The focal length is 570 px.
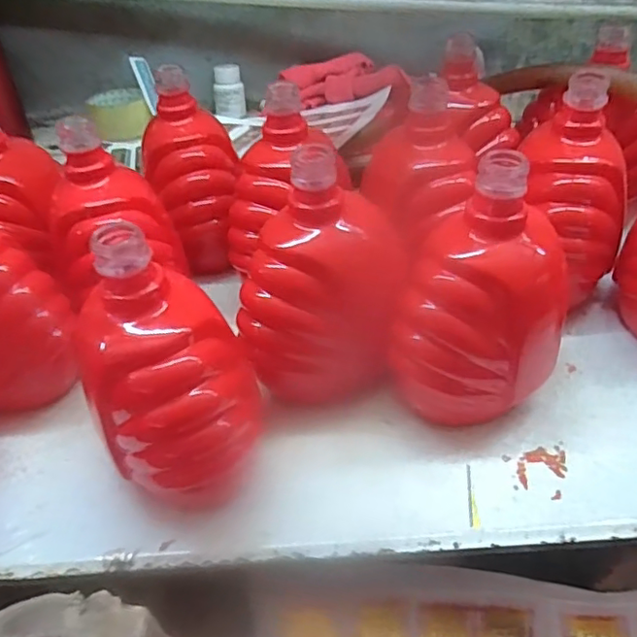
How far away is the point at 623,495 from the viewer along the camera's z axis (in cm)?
33.1

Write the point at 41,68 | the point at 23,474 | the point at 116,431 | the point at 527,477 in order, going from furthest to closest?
the point at 41,68 > the point at 23,474 > the point at 527,477 > the point at 116,431

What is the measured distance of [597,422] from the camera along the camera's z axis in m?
0.369

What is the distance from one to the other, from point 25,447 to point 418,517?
26.7cm

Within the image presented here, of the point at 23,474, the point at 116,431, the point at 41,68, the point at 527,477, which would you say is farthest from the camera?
the point at 41,68

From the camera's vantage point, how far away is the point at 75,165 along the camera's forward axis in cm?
39.3

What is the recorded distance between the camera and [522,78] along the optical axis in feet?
1.600

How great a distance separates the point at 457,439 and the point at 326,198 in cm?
17.2

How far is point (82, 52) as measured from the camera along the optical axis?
0.741m

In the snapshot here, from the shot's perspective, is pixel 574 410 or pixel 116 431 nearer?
pixel 116 431

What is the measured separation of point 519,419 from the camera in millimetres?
373

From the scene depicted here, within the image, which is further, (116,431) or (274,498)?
(274,498)

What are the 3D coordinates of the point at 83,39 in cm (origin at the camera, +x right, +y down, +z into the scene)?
(-30.1, -35.8, 73.3)

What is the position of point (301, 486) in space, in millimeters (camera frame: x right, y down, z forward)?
(-10, 102, 350)

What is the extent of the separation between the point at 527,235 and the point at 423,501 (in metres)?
0.170

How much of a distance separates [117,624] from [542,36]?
0.805 metres

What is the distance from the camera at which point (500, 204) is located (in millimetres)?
305

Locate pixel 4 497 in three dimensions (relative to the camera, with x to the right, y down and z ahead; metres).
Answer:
(-0.200, 0.114, 0.365)

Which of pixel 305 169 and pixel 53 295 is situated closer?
pixel 305 169

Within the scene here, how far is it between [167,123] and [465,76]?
24.6cm

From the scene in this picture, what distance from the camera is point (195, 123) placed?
0.475 m

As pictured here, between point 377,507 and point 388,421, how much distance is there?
59 mm

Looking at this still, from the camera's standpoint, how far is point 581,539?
1.022 feet
